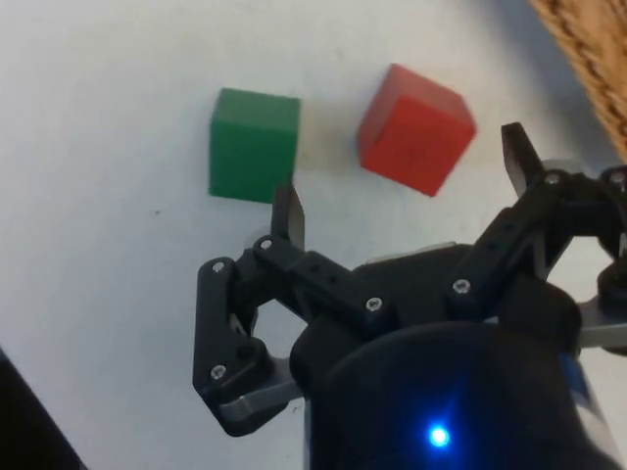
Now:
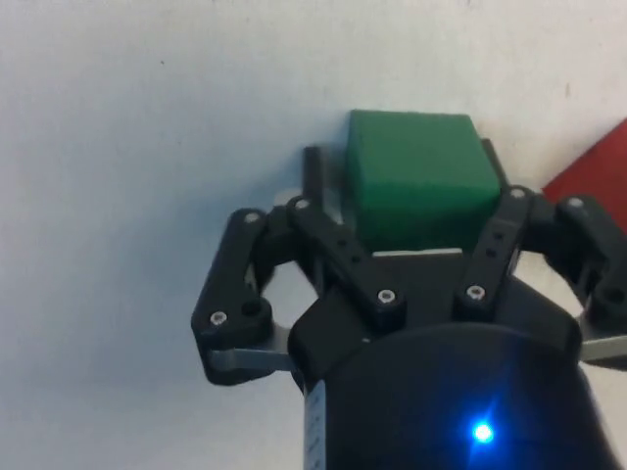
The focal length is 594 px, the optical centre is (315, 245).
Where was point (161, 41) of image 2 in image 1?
[75, 67]
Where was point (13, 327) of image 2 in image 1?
[37, 290]
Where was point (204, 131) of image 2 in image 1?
[117, 121]
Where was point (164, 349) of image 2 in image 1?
[140, 297]
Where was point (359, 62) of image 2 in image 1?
[195, 57]
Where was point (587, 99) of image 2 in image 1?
[355, 54]
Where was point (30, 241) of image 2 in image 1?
[33, 219]
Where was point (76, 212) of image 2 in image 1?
[56, 193]
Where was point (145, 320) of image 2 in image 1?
[121, 274]
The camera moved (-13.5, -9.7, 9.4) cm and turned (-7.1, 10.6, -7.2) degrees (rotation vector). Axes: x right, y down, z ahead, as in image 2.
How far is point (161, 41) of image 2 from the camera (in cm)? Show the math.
Same point in image 1: (75, 67)
Lens distortion: small
With the camera's turn undone = (75, 67) rotated by (7.1, -10.6, 7.2) degrees = (-48, -81)
Parallax in x = -48 - 161 = -209 px
Pixels from centre = -48 - 315 = -363 px
Depth = (focal length * move right - pixels from centre * move ahead) / parallax = (594 * (-13.5) - (-363) * 9.4) / (-209) = (-8019 - (-3412.2)) / (-209) = -4606.8 / (-209) = 22.0 cm
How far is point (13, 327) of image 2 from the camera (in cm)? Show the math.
Same point in image 1: (37, 290)
Lens distortion: small
With the camera's turn undone = (37, 290) rotated by (7.1, -10.6, 7.2) degrees = (-111, 170)
Parallax in y = 170 - 327 = -157 px
Pixels from centre = 170 - 245 = -75 px
Depth = (focal length * move down - pixels from centre * move ahead) / parallax = (594 * (-9.7) - (-75) * 9.4) / (-157) = (-5761.8 - (-705)) / (-157) = -5056.8 / (-157) = 32.2 cm
